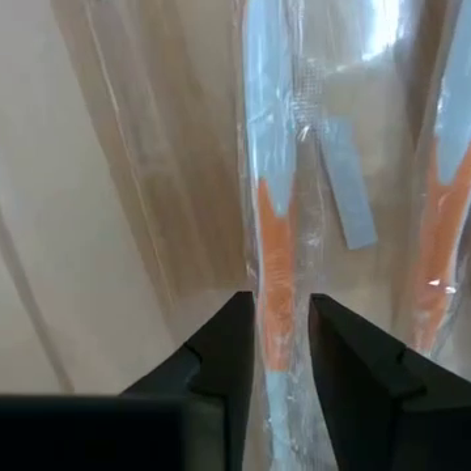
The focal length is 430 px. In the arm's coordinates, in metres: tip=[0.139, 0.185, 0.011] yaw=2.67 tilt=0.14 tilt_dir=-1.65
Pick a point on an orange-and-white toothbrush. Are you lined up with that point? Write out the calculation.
Orange-and-white toothbrush: at (274, 224)
Going straight down, the gripper lands at: (281, 289)
Offset right in the image ≈ -0.003 m
Offset up in the image ≈ 0.019 m
Image right, in the arm's axes = (cos(yaw), sin(yaw)) = (cos(2.67), sin(2.67)) = (-0.891, 0.454)
Image up, in the arm's axes = (-sin(yaw), cos(yaw)) = (-0.454, -0.891)
Move = offset right × image right + offset up × image up = -0.003 × (-0.891, 0.454) + 0.019 × (-0.454, -0.891) = (-0.006, -0.018) m
Goal = tip + move = (0.139, 0.185) + (-0.006, -0.018) = (0.133, 0.167) m
Distance to move = √((-0.006)² + (-0.018)²) = 0.019 m
Lined up (within 0.02 m)? 0.019 < 0.02, so yes
